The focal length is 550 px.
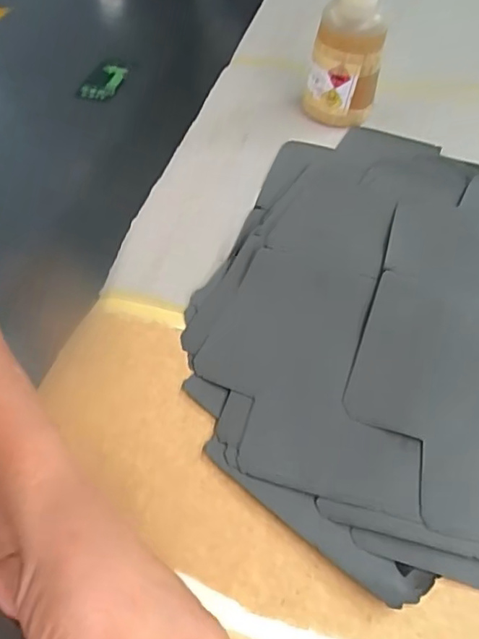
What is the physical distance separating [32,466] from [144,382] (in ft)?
0.426

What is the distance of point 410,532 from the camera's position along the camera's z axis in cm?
27.9

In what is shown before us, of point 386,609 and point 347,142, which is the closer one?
point 386,609

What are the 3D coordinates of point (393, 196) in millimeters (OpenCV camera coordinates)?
(118, -94, 432)

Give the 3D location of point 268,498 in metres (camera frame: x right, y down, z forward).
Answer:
(0.015, 0.094, 0.290)

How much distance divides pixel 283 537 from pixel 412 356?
0.425 ft

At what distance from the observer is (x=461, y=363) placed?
326 millimetres

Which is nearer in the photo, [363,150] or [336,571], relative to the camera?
[336,571]

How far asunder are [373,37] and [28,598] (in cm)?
46.5

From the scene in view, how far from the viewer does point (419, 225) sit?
40.0 cm

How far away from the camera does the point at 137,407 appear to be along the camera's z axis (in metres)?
0.320

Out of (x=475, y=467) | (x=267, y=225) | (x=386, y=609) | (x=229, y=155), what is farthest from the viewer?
(x=229, y=155)

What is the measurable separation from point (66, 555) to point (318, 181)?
13.61 inches

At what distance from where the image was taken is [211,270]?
1.284 feet

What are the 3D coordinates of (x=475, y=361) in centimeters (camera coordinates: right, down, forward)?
(13.6, 2.5, 32.7)

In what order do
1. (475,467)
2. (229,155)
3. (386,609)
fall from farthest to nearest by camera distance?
(229,155), (475,467), (386,609)

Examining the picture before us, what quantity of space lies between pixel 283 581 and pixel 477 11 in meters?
0.593

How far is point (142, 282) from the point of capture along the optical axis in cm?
38.8

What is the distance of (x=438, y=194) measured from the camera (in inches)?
17.06

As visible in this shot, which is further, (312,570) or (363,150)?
(363,150)

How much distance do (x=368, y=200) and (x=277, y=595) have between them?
0.287 m

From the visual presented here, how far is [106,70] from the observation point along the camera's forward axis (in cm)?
202.0

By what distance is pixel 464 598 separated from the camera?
0.265 m
